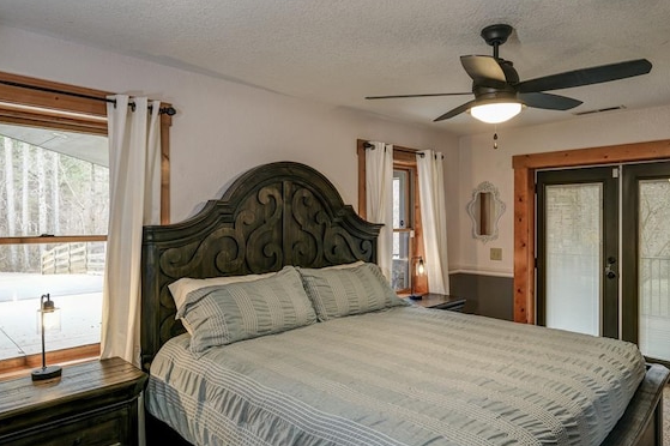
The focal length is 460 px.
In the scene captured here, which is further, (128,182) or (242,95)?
(242,95)

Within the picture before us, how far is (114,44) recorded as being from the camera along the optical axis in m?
2.65

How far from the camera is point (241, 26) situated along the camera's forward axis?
7.74 feet

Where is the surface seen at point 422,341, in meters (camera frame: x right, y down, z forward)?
(0.48, 0.65, 2.52)

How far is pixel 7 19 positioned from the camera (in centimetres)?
234

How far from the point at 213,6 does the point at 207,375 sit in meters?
1.71

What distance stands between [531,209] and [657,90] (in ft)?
5.32

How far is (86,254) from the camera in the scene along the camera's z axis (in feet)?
9.20

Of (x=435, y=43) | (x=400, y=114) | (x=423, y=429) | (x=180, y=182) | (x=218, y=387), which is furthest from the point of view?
(x=400, y=114)

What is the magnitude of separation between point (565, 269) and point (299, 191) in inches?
114

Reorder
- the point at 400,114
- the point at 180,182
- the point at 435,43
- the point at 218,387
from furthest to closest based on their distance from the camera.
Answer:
the point at 400,114 > the point at 180,182 > the point at 435,43 > the point at 218,387

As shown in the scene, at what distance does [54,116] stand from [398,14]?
1938 mm

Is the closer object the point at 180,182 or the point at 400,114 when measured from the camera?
the point at 180,182

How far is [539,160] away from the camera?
463 cm

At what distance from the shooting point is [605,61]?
9.22 ft

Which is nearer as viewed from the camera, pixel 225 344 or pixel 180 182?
pixel 225 344

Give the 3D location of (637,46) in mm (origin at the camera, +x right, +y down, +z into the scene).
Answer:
(1683, -984, 2549)

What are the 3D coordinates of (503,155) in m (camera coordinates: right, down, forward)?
(1.81, -0.72, 4.92)

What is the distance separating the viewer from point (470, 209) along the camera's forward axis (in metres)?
5.19

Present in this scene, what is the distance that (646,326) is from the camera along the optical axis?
411 centimetres

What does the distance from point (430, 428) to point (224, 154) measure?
7.81 ft

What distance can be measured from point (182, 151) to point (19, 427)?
1.74m

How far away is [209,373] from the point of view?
2229 mm
